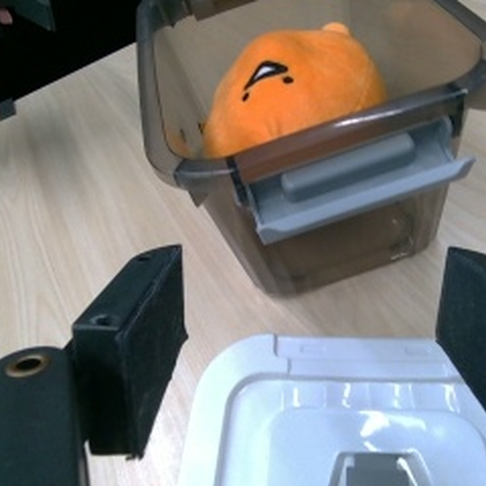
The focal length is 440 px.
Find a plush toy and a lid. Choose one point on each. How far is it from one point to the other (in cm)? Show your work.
Plush toy: pixel (302, 79), depth: about 24.2 cm
Lid: pixel (325, 410), depth: about 20.1 cm
Difference in the image plane: about 16.7 cm
Depth difference = 24.2 - 20.1 = 4.1 cm
Total distance = sqrt(difference in the image plane^2 + depth difference^2) = sqrt(16.7^2 + 4.1^2) = 17.2 cm
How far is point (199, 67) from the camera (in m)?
0.356
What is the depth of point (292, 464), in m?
0.187
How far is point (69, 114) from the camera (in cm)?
50.8
